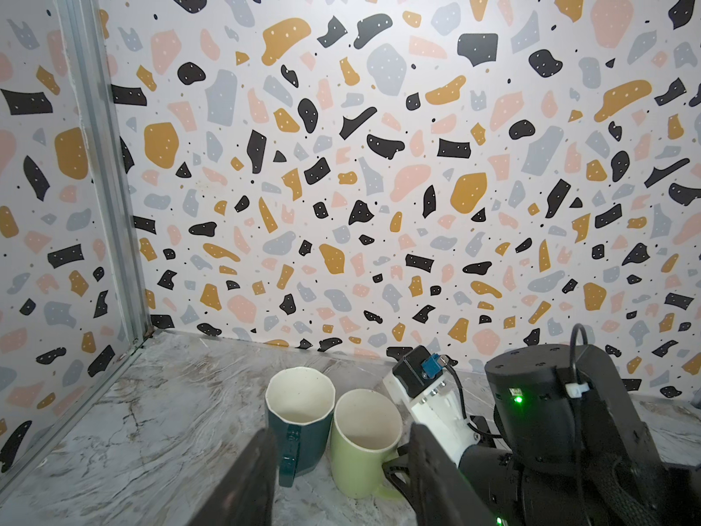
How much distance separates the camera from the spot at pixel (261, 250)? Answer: Roughly 53.7 cm from the viewpoint.
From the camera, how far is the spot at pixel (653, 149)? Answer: About 48.3 cm.
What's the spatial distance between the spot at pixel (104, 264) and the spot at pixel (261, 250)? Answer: My estimate is 26.1 cm.
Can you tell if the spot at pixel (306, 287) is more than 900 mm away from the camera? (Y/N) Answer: N.
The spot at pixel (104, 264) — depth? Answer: The depth is 49.2 cm.
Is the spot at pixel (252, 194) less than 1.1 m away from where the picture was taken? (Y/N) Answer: Y.
